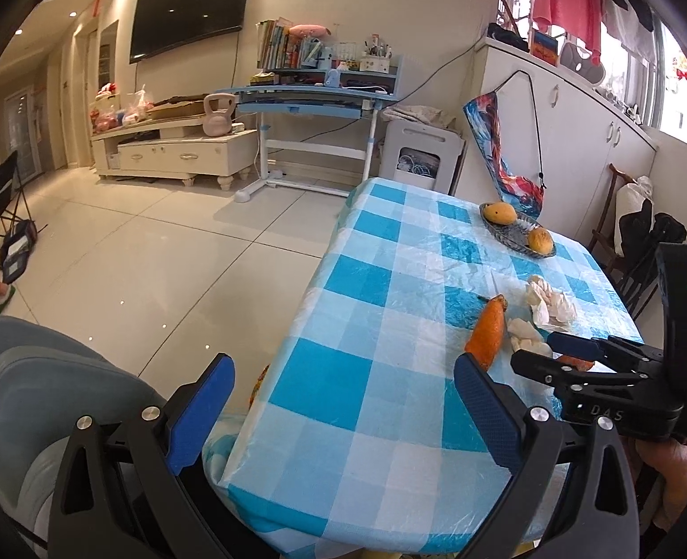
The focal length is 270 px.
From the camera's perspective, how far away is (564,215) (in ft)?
3.468

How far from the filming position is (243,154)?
51.50 inches

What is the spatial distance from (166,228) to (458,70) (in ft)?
5.269

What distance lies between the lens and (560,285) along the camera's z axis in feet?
0.965

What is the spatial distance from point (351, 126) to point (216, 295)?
1099mm

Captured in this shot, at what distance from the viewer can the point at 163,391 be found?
519 millimetres

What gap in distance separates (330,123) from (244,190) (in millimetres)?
591

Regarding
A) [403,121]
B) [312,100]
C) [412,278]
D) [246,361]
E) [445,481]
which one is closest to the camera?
[445,481]

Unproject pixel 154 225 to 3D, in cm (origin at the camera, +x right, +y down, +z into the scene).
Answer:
(-89.5, -25.5, 105.4)

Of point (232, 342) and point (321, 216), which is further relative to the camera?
point (321, 216)

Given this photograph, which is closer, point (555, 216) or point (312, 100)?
point (312, 100)

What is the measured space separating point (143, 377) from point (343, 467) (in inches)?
26.52

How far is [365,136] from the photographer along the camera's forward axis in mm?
1306

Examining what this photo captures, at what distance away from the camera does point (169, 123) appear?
1.172m

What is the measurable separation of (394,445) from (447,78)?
151.1cm

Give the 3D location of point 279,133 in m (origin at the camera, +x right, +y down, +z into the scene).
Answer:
(-0.376, -0.850, 1.410)

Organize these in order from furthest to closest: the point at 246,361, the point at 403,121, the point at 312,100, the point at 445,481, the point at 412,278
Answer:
the point at 403,121 > the point at 312,100 > the point at 246,361 > the point at 412,278 > the point at 445,481

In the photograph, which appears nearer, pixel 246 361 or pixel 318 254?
pixel 246 361

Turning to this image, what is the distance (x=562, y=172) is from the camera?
93.9 centimetres

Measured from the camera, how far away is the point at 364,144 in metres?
1.327

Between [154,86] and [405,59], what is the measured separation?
180.6cm

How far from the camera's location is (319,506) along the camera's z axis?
0.340ft

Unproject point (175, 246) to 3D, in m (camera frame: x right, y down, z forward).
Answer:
(-0.675, -0.133, 0.952)
